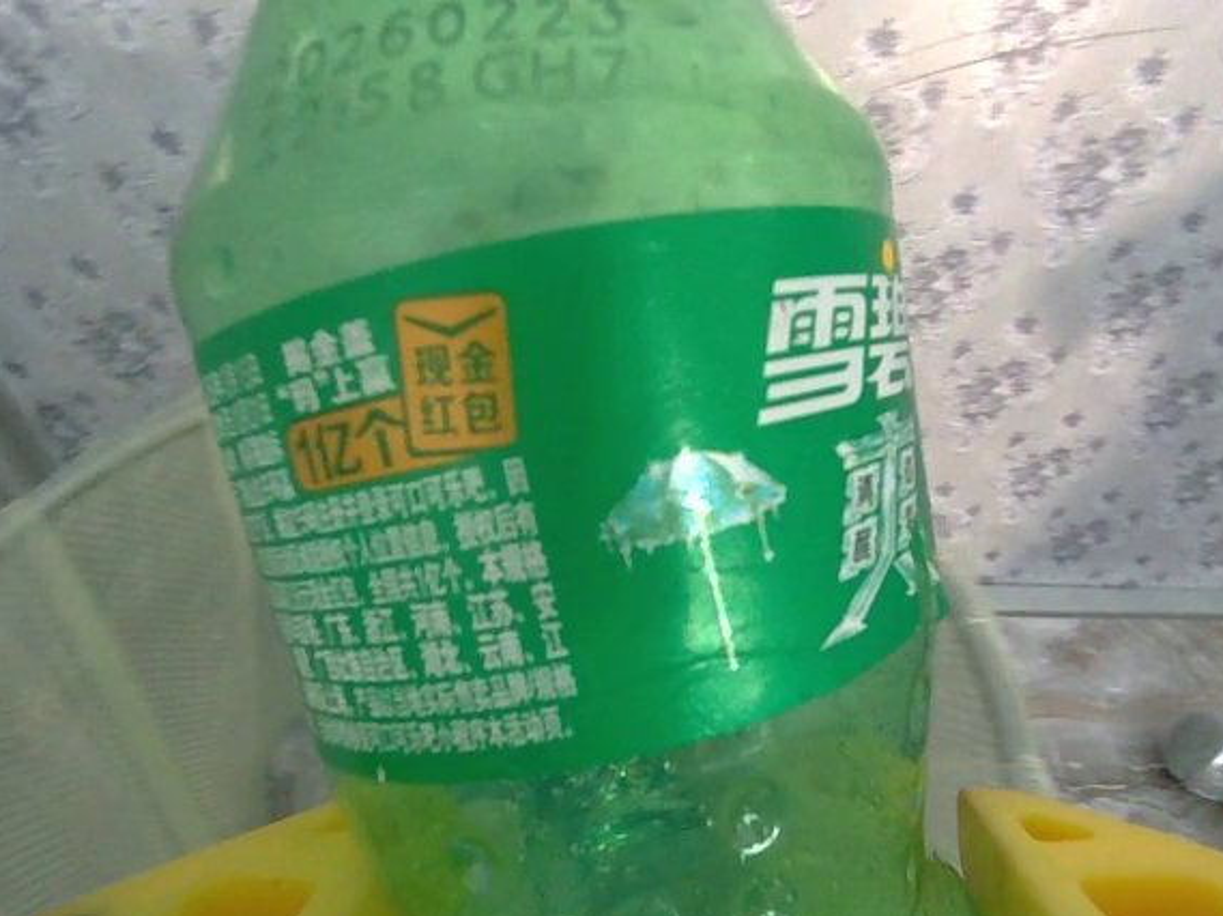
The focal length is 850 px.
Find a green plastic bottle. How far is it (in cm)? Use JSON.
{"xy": [540, 284], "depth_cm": 5.0}
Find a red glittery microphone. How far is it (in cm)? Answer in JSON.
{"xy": [1213, 753], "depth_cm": 47.7}
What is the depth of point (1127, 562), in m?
0.608
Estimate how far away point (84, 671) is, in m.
0.227
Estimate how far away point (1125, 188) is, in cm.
38.7
